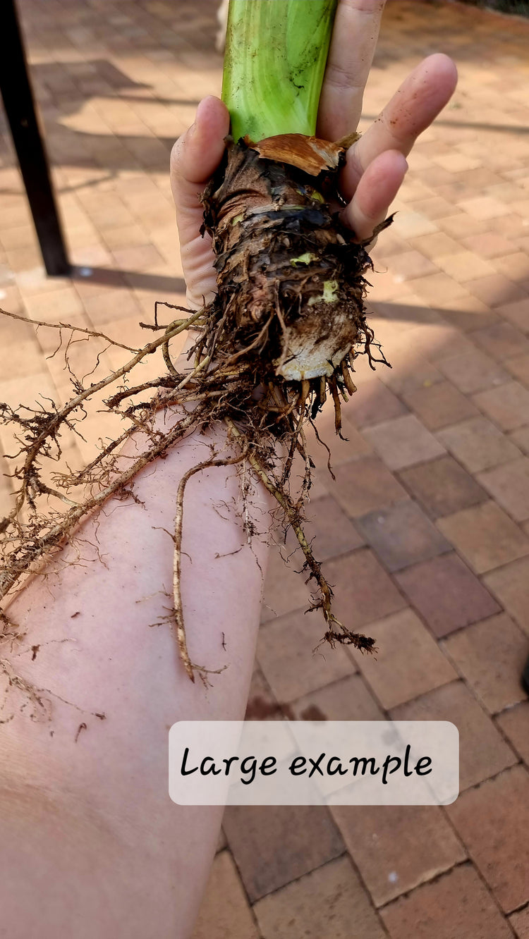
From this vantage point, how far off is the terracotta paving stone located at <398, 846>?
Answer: About 113.8 cm.
